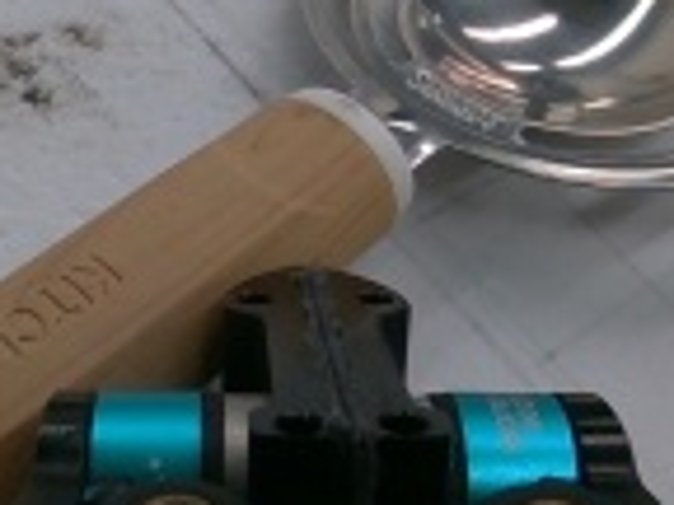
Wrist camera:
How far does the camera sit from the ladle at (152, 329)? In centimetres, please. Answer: 9.1
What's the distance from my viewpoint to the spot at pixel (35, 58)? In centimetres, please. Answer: 13.6
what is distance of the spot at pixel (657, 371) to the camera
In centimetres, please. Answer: 13.0
